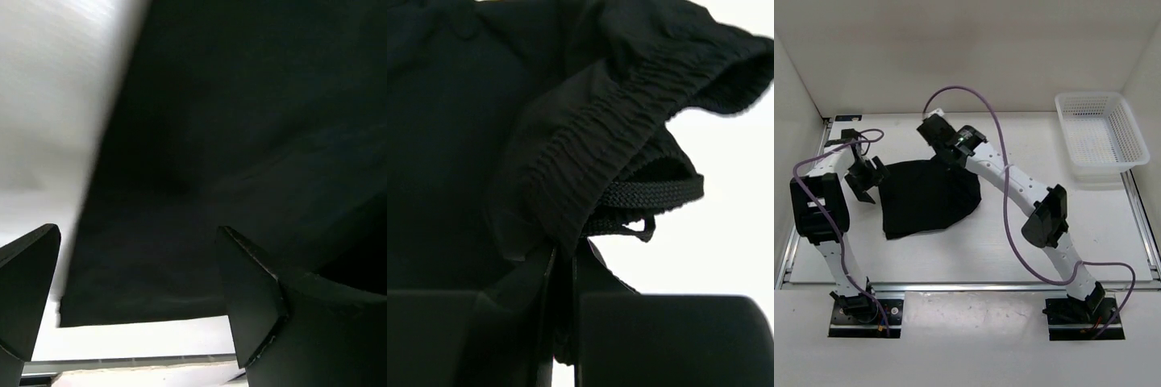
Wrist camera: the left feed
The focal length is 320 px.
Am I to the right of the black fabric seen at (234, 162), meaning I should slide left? no
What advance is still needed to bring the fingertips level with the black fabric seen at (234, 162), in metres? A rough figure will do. 0.05
